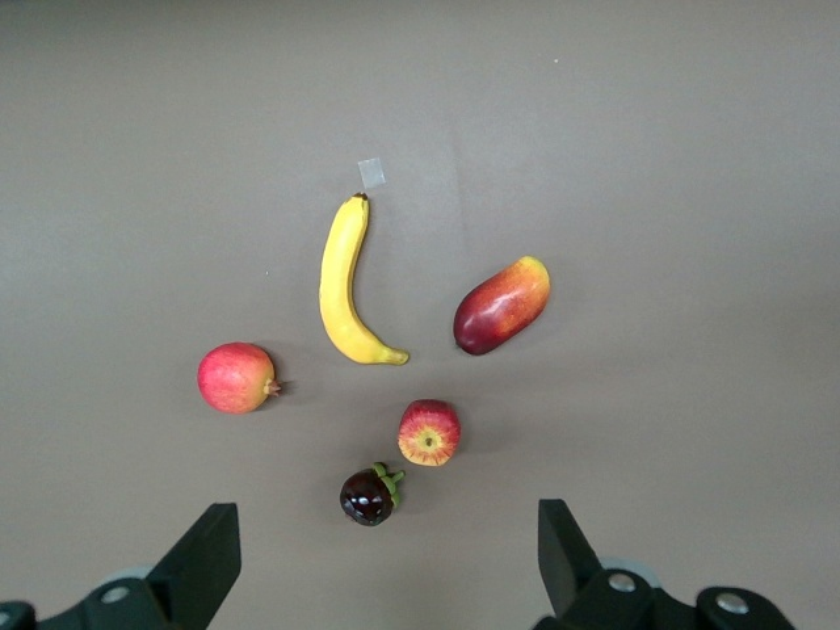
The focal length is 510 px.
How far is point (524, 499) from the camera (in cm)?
59.5
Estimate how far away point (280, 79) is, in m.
0.55
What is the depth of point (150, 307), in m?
0.59
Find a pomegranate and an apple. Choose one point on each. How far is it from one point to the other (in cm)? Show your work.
Pomegranate: pixel (238, 381), depth ~ 52.9 cm
Apple: pixel (429, 427), depth ~ 52.6 cm
Offset in the image plane ~ 20.5 cm
Depth offset = 52.9 - 52.6 = 0.3 cm
Straight-line distance = sqrt(offset in the image plane**2 + depth offset**2) = sqrt(20.5**2 + 0.3**2) = 20.5 cm
